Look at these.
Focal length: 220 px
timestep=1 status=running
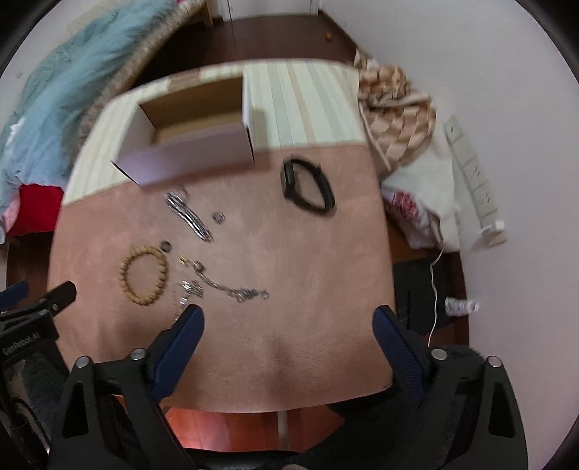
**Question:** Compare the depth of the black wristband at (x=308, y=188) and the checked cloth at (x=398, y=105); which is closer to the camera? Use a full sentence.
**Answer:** Between the black wristband at (x=308, y=188) and the checked cloth at (x=398, y=105), the lens is nearest to the black wristband.

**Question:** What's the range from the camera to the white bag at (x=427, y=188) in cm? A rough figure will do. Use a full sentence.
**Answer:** As far as I can tell, the white bag at (x=427, y=188) is 54 centimetres from the camera.

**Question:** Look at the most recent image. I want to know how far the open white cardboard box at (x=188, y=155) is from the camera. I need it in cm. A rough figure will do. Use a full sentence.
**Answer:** The scene depth at the open white cardboard box at (x=188, y=155) is 23 centimetres.

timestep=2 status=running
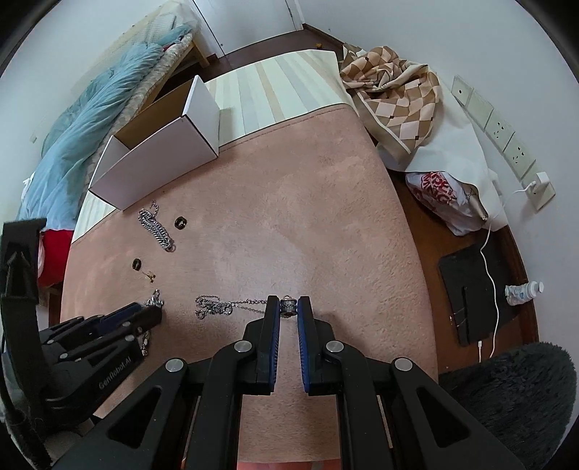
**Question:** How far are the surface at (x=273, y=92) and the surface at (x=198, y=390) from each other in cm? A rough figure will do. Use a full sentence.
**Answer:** The surface at (x=273, y=92) and the surface at (x=198, y=390) sit about 33 centimetres from each other.

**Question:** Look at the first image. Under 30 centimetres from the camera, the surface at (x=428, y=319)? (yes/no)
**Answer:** no

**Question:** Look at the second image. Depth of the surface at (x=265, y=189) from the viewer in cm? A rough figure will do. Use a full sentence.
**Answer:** The photo places the surface at (x=265, y=189) at a depth of 20 centimetres.

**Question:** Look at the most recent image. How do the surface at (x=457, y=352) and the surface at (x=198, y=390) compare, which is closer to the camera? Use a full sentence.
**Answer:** Of the two, the surface at (x=457, y=352) and the surface at (x=198, y=390), the one nearest the camera is the surface at (x=198, y=390).

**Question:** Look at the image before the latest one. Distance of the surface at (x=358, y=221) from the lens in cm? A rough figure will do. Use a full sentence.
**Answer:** The scene depth at the surface at (x=358, y=221) is 25 centimetres.

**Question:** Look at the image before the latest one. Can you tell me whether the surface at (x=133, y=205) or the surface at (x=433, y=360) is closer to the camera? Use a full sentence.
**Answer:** Weighing the surface at (x=133, y=205) against the surface at (x=433, y=360) for camera distance, the nearer is the surface at (x=433, y=360).

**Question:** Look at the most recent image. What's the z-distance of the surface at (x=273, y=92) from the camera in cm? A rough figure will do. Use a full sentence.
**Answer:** The surface at (x=273, y=92) lies at roughly 26 centimetres from the camera.

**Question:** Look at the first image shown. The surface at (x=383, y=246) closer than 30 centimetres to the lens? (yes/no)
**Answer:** yes

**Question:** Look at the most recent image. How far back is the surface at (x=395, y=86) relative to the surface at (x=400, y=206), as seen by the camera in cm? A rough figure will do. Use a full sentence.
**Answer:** Along the optical axis, the surface at (x=395, y=86) lies beyond the surface at (x=400, y=206) by 34 centimetres.

